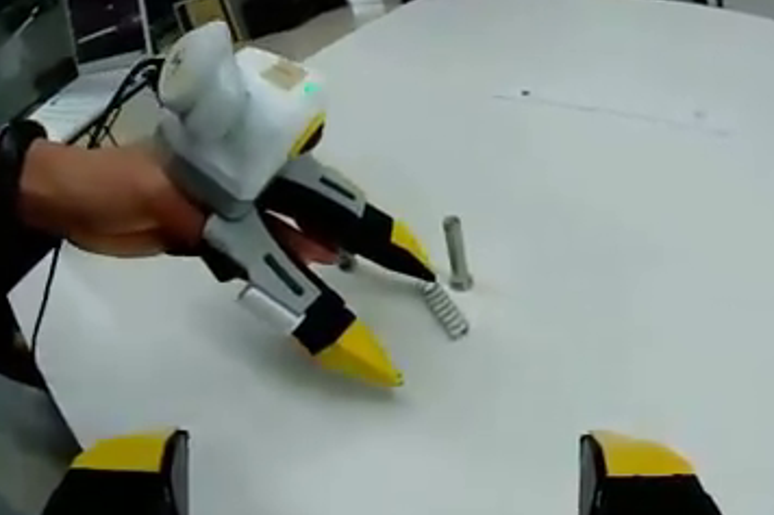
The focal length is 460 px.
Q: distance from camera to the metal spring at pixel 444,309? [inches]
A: 12.0 inches.
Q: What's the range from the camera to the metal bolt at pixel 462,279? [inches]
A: The metal bolt at pixel 462,279 sits about 12.5 inches away.
